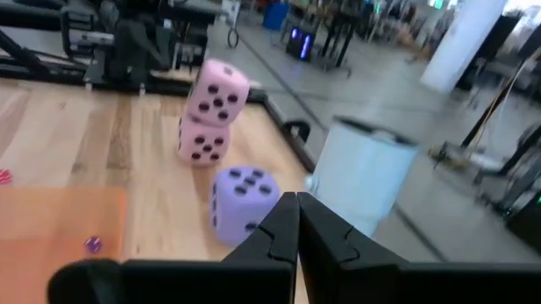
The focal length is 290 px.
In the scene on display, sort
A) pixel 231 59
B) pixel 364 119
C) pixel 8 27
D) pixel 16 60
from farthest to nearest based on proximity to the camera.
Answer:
1. pixel 231 59
2. pixel 364 119
3. pixel 8 27
4. pixel 16 60

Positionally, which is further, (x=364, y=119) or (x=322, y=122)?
(x=364, y=119)

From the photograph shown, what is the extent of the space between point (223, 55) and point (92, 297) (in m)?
4.17

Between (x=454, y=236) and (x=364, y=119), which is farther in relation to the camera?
(x=364, y=119)

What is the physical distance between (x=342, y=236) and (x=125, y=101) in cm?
66.4

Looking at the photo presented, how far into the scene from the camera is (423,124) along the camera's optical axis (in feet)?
12.30

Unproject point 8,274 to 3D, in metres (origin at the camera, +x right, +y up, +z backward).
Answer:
(-0.261, -0.122, -0.280)

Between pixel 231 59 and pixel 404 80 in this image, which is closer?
pixel 231 59

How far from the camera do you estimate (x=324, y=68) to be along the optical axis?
4747mm

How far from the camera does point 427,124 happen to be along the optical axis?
3.79m

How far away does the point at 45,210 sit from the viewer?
1.013 ft

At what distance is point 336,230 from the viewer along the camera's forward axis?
0.07m

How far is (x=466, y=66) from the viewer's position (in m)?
4.61

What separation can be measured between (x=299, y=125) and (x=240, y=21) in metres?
5.55

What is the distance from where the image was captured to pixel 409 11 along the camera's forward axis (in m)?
4.99

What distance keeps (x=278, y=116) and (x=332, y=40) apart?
434.7cm

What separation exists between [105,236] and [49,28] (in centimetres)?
79.7

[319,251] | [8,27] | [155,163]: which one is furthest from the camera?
[8,27]

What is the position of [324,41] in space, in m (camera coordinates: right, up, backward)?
(0.908, 1.845, -4.756)

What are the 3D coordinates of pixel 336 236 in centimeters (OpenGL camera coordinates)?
(1.6, -2.0, -6.8)

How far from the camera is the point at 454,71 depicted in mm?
4690

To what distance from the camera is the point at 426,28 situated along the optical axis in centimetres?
497.1

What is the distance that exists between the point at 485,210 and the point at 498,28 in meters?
3.61
